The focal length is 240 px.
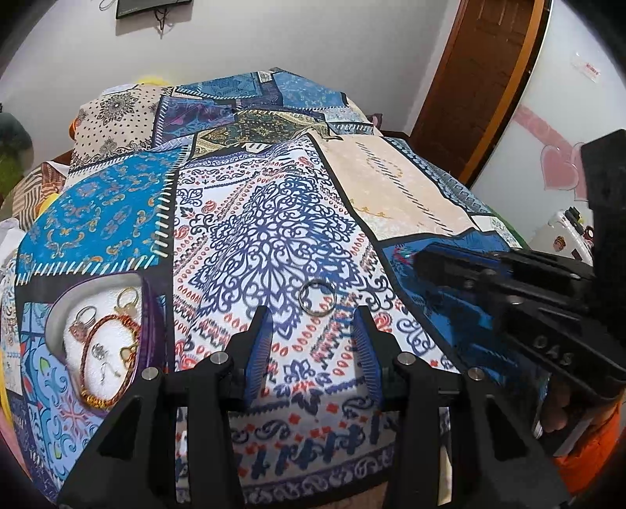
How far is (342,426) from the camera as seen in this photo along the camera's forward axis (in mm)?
84

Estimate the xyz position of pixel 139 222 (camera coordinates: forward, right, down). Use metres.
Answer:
(0.186, -0.167, -0.029)

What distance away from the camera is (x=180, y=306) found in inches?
6.02

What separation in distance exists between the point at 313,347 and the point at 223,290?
60 millimetres

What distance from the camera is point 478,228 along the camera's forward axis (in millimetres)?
239

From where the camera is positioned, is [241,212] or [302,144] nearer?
[241,212]

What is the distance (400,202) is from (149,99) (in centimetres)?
57.3

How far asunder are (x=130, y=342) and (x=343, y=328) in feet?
0.427

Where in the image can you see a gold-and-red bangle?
(108, 352)

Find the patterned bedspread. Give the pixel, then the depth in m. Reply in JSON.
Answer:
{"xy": [274, 219], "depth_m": 0.165}

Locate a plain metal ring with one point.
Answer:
(317, 298)

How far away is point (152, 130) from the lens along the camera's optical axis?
1.242ft

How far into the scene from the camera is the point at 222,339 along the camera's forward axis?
11.3 cm

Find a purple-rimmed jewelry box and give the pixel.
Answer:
[98,333]

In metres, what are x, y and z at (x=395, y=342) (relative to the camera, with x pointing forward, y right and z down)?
(0.089, 0.033, 0.037)

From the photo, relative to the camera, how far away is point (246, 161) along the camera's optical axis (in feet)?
0.835

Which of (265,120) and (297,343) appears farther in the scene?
(265,120)

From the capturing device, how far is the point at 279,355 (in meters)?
0.112

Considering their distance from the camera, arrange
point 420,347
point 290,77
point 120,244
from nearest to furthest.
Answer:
point 420,347, point 120,244, point 290,77

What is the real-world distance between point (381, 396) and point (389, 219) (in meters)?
0.157

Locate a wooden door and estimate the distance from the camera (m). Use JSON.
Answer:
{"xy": [481, 78], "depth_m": 1.063}

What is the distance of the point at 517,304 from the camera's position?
67 mm
